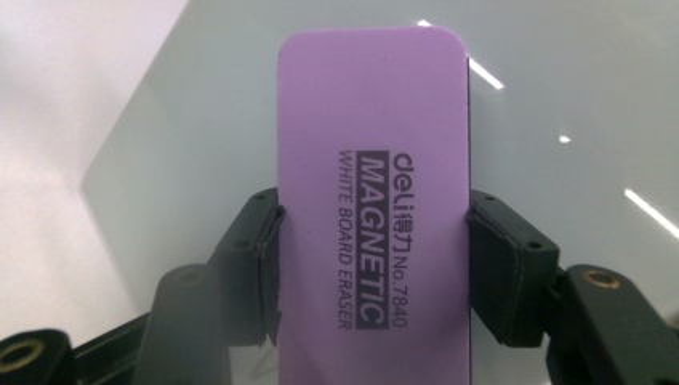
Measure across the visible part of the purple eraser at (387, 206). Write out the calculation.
Actual span ≈ 4.5 cm
Edge pixels: (284, 206), (466, 206)
Apparent span = 466 - 284 = 182 px
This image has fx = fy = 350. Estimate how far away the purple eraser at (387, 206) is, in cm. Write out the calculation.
Distance from the camera = focal length · actual span / apparent span = 350 · 4.5 / 182 = 8.7 cm
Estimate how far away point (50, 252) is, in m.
0.190
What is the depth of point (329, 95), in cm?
8.7
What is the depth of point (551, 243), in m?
0.071
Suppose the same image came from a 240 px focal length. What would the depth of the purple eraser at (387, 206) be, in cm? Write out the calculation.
Distance from the camera = focal length · actual span / apparent span = 240 · 4.5 / 182 = 5.9 cm
